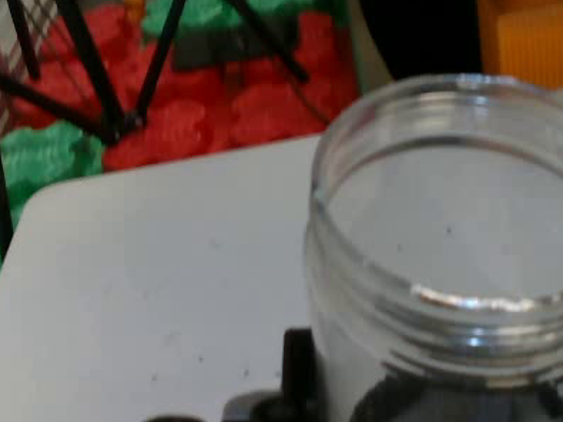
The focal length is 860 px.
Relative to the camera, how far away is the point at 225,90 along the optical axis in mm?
1034

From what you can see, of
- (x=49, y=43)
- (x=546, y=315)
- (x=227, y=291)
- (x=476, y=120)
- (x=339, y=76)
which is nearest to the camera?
(x=546, y=315)

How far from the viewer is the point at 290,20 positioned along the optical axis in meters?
1.079

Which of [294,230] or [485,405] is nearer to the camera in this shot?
[485,405]

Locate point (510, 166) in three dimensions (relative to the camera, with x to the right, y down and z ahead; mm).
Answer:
(45, -9, 169)

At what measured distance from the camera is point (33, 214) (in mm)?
802

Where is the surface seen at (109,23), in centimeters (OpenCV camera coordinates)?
(-24.0, -26.1, 120.7)

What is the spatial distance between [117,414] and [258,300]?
0.132 m

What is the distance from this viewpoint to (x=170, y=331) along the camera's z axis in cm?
64.5

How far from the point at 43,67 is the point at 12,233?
1.243ft

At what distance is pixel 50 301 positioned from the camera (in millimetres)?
702

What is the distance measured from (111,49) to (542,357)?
108.8 centimetres

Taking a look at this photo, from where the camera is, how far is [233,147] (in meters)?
0.928

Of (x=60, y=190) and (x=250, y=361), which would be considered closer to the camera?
(x=250, y=361)

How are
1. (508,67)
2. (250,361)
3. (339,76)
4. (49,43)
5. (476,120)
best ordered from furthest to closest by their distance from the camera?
(49,43), (339,76), (508,67), (250,361), (476,120)

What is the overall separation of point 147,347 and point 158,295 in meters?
0.052

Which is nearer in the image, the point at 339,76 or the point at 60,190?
the point at 60,190

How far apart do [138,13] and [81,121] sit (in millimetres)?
547

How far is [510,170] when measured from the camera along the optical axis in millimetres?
169

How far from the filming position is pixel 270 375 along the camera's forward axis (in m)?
0.590

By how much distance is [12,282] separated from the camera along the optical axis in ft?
2.400

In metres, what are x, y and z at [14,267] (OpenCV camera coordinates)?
(-0.230, 0.049, 0.746)

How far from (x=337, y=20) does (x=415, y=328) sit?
1013 mm
